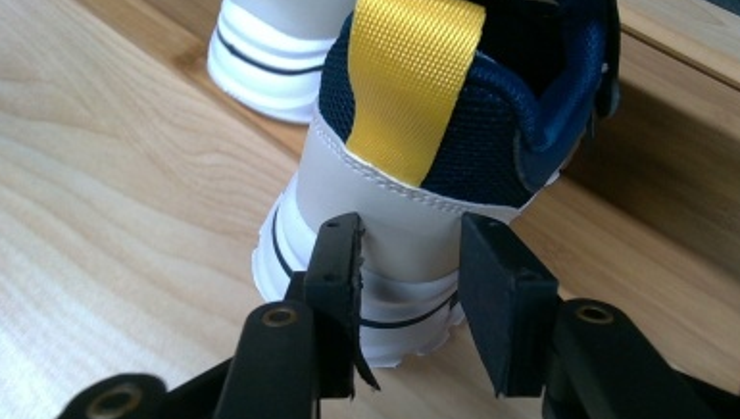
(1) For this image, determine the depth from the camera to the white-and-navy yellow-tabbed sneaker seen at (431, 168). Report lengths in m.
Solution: ~0.089 m
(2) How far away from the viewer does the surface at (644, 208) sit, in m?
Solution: ~0.203 m
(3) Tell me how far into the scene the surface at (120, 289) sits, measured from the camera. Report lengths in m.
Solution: ~0.169 m
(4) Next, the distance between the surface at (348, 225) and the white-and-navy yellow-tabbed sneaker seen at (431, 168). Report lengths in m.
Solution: ~0.022 m
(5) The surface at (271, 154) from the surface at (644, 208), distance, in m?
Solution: ~0.185 m
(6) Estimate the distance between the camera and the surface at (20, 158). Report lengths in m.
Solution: ~0.194 m
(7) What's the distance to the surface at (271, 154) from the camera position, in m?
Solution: ~0.206 m
